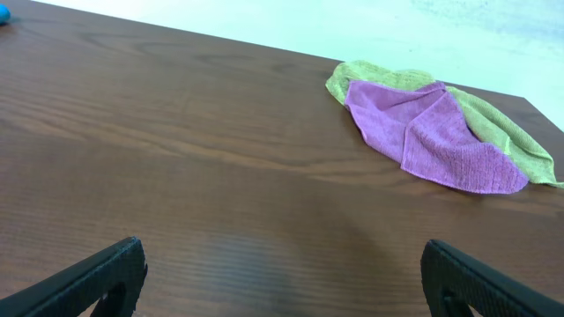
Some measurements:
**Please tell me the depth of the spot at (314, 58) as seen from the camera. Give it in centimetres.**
About 57.5 cm

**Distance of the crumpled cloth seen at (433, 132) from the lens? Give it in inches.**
About 14.8 in

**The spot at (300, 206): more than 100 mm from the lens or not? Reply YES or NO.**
YES

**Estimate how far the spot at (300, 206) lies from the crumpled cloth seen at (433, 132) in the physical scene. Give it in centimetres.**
About 21.6 cm

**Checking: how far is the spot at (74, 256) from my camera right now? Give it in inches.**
About 8.8 in

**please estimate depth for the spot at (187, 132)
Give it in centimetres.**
About 35.0 cm

